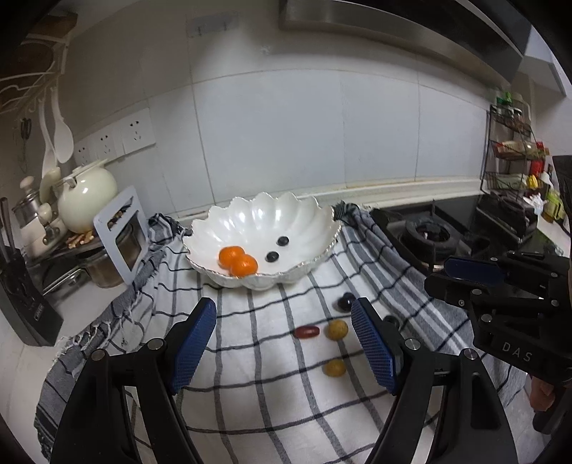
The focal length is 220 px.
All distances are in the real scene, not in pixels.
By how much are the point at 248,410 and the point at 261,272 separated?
22.5 centimetres

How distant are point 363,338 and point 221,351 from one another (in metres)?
0.222

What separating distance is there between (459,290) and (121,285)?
1.791ft

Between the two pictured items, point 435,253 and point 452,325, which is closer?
point 452,325

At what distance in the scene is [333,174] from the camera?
0.528 m

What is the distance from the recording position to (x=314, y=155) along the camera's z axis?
0.492m

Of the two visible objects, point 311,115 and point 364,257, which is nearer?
point 364,257

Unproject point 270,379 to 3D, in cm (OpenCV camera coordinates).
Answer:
(-1.5, 16.0, 22.0)

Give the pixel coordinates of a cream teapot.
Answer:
(88, 196)

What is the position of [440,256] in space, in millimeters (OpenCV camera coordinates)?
(276, 25, 313)

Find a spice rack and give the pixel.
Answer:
[511,154]

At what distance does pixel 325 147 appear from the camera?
486 millimetres

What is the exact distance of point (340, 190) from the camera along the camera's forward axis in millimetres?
546

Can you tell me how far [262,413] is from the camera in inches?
7.26

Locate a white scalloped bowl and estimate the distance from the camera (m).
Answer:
[300,218], 0.474 m

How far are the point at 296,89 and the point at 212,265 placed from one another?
0.406 metres

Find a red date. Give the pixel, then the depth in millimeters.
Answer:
(306, 332), 259 millimeters

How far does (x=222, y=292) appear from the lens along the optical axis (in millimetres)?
346

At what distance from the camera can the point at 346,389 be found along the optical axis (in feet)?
0.652

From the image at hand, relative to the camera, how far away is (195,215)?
1.674 ft

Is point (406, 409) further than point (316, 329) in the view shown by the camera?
No

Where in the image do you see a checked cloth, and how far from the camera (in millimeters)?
(250, 357), 247 millimeters
